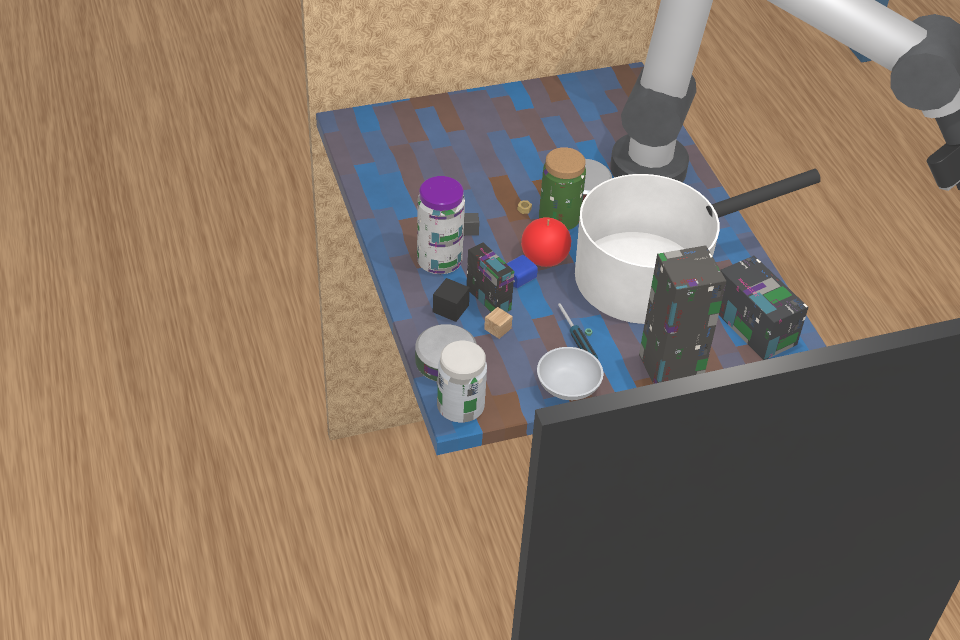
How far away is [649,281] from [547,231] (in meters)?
0.183

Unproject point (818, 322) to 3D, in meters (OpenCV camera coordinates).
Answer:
(0.787, 0.006, 3.225)

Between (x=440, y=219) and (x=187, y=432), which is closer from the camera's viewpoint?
(x=440, y=219)

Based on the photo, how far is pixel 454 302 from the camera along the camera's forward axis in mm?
1960

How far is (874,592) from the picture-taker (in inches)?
68.12

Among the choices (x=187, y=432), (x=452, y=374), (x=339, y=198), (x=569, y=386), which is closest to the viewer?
(x=452, y=374)

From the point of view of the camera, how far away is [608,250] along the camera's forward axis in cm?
209.7

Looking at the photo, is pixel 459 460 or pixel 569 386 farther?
pixel 459 460

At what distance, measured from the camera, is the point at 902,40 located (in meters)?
1.915

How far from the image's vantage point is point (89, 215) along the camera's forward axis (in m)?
3.380

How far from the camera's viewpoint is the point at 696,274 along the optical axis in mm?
1789

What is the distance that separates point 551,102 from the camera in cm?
235.2

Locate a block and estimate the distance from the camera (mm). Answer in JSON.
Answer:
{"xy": [471, 224], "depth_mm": 2096}

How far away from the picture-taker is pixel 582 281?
2020mm

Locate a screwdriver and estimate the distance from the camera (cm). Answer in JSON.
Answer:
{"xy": [578, 335], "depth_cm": 195.7}

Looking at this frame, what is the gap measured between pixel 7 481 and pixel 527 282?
4.419 feet

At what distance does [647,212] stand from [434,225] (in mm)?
342

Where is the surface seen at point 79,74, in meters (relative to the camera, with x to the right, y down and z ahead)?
(-1.087, -0.666, 3.768)

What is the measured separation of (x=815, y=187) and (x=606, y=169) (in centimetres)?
153.4
